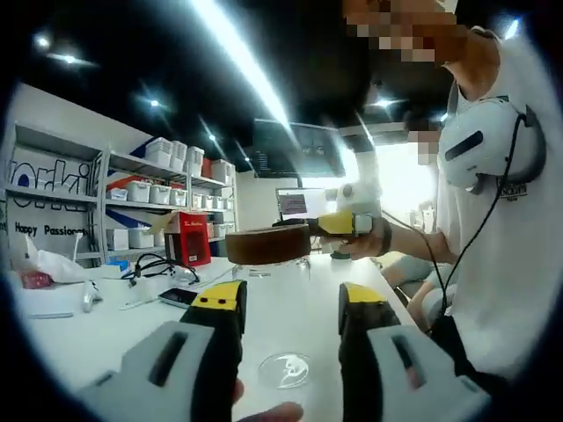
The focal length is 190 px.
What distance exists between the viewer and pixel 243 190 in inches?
182.30

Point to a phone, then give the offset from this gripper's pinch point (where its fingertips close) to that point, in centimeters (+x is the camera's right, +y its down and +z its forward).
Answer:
(179, 297), offset (-26.3, 17.4, 23.7)

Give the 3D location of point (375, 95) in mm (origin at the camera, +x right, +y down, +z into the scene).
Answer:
(1574, -1986, 2642)

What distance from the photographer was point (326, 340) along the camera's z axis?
222 millimetres

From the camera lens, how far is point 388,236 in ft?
1.004

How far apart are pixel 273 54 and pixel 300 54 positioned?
0.354m

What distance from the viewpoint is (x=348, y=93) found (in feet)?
8.868

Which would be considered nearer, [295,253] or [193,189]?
[295,253]

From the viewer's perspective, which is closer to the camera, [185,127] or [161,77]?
[161,77]

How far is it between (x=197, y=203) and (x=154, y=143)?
1.126 m

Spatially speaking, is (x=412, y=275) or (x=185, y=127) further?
(x=185, y=127)

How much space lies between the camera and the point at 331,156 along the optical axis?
1128 mm

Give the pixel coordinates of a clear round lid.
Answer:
(283, 369)

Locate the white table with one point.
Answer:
(106, 334)

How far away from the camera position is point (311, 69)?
7.039 feet

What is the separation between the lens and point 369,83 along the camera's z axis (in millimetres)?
2343

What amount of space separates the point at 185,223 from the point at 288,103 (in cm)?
294.4

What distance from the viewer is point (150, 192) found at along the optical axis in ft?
5.871

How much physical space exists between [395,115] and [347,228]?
4230 mm

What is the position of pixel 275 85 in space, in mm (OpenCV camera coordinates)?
(-177, -1860, 2447)

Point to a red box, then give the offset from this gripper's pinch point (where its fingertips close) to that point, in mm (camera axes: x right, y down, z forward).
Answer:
[187,237], offset (-450, 93, 631)

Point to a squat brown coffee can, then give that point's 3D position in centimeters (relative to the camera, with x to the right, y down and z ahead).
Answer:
(269, 245), at (-1.3, 3.0, 13.8)
